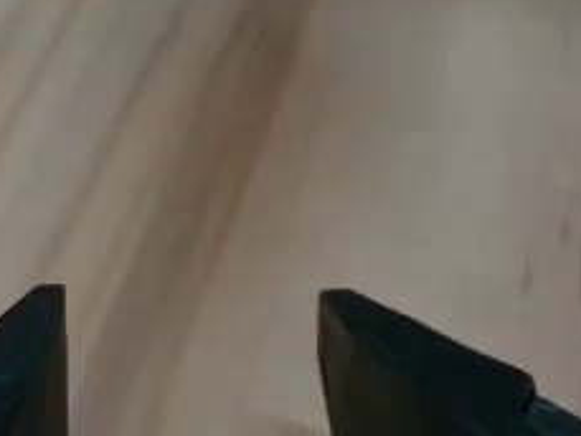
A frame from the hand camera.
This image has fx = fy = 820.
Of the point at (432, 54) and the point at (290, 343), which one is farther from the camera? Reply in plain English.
The point at (432, 54).

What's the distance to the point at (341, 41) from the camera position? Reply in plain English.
Depth: 0.323 m.

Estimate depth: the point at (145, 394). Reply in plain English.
0.231 m.

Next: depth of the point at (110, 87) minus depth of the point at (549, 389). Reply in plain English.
The gap is 0.042 m.

